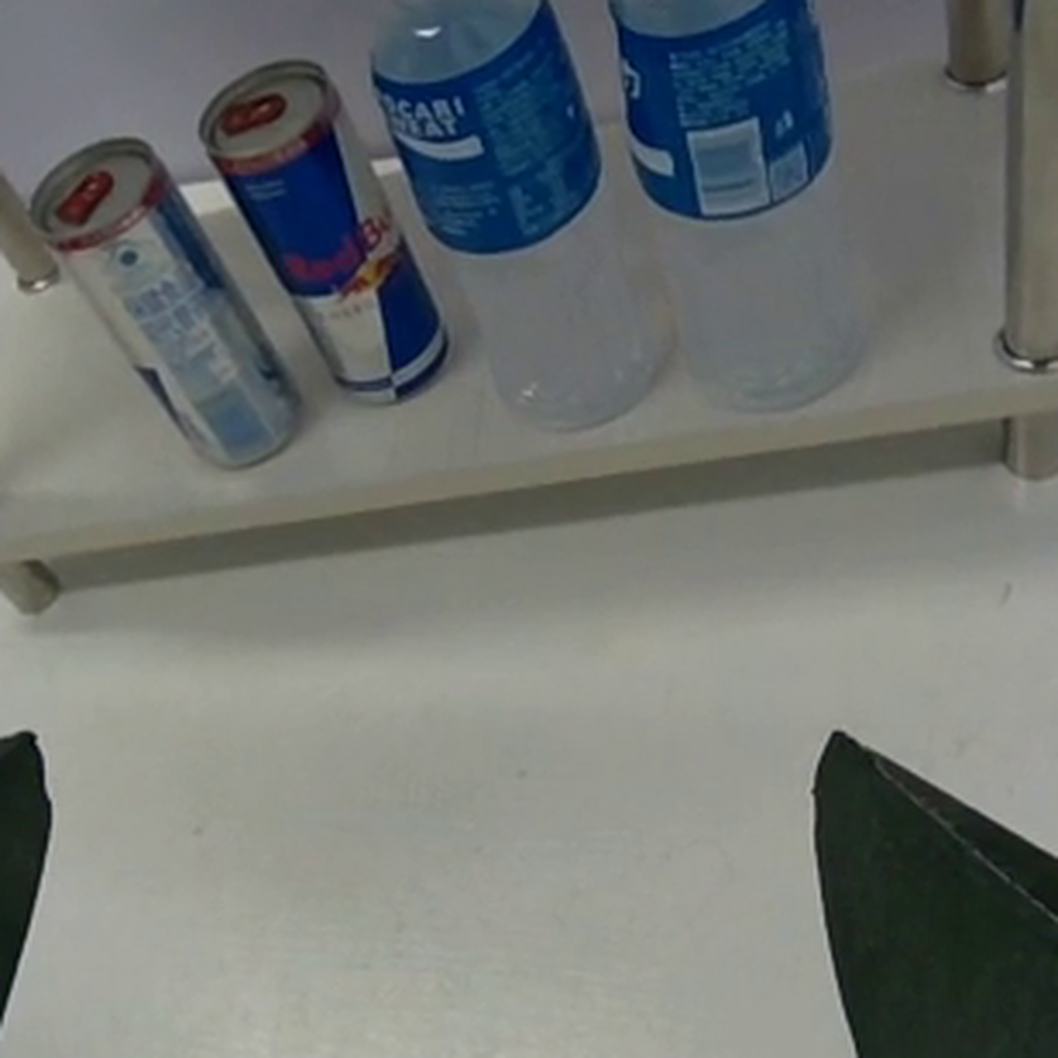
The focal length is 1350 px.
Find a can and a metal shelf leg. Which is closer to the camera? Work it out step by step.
Can: pixel (279, 135), depth ≈ 46.5 cm
Metal shelf leg: pixel (1042, 56), depth ≈ 38.2 cm
Depths: 38.2 < 46.5
Answer: metal shelf leg
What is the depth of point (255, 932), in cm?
52.2
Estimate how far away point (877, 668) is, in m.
0.505
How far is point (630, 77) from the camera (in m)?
0.403
